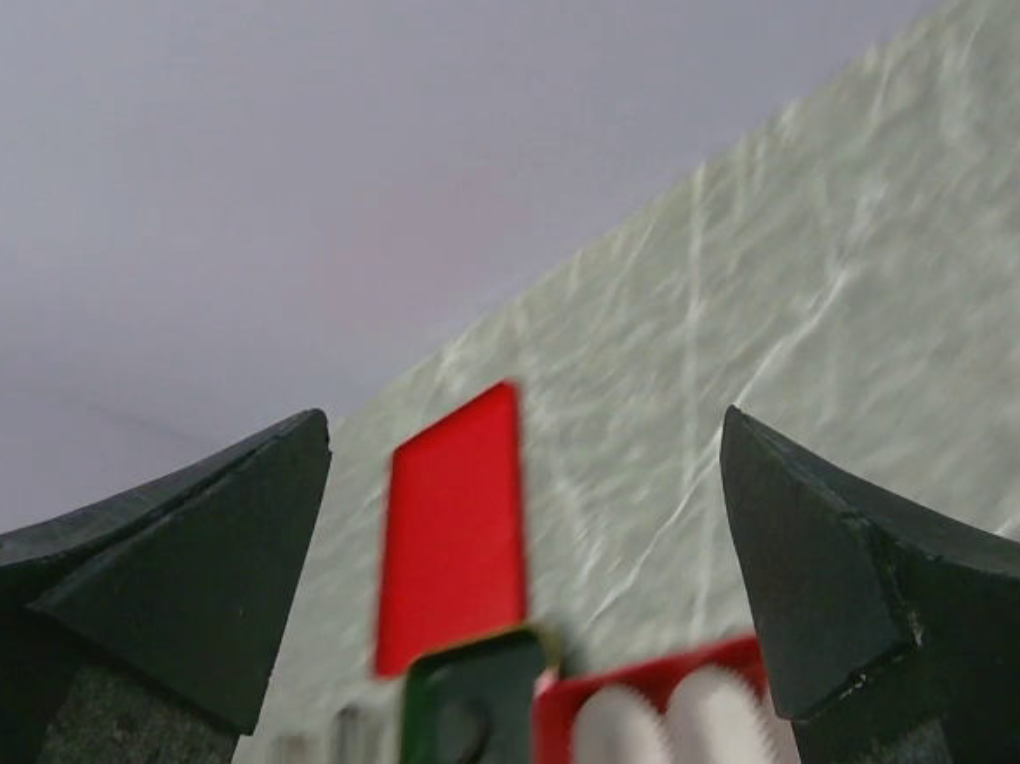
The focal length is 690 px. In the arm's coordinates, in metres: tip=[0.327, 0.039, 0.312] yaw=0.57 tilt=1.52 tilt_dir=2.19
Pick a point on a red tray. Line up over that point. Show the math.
Red tray: at (654, 678)
Where the gripper would land: (973, 653)
Error right in the picture ~ -0.165 m
Error up in the picture ~ 0.005 m (measured parallel to the ground, though from here the point appears below the landing spot)
Picture right, in the arm's axes = (cos(yaw), sin(yaw)) = (cos(0.57), sin(0.57)) = (0.842, 0.540)
Picture up, in the arm's axes = (-sin(yaw), cos(yaw)) = (-0.540, 0.842)
Move = error right * picture right + error up * picture up = -0.165 * (0.842, 0.540) + 0.005 * (-0.540, 0.842) = (-0.142, -0.085) m
New position = tip + move = (0.327, 0.039) + (-0.142, -0.085) = (0.185, -0.046) m
Distance to move = sqrt((-0.142)**2 + (-0.085)**2) = 0.165 m
Lined up before moving (within 0.02 m)? 0.165 >= 0.02, so no
